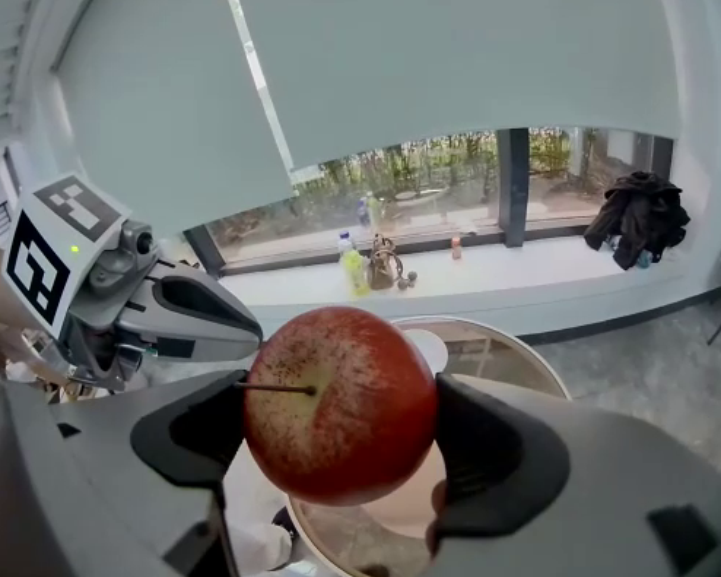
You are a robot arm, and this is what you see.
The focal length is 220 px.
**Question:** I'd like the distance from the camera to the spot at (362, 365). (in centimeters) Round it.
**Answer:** 6 centimeters or so.

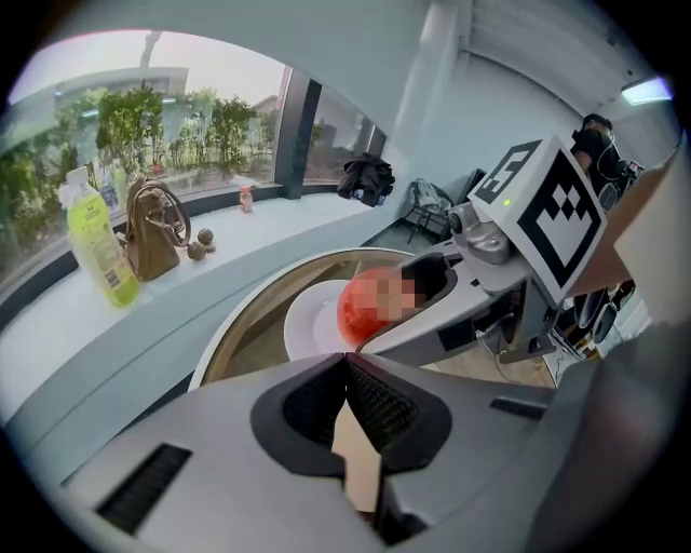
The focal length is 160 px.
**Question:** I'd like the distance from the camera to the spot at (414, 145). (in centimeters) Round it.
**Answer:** 115 centimeters or so.

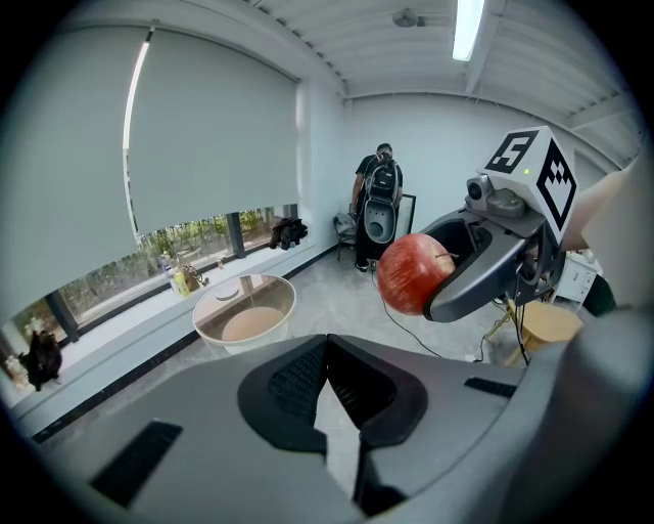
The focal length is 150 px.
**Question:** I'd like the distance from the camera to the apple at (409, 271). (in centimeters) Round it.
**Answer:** 11 centimeters or so.

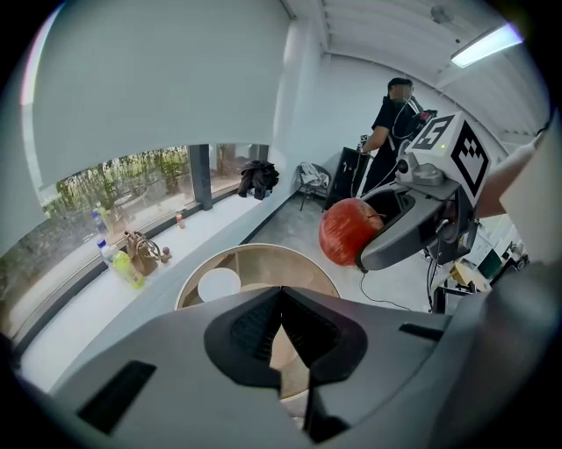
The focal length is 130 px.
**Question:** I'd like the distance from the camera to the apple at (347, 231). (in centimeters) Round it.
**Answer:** 12 centimeters or so.

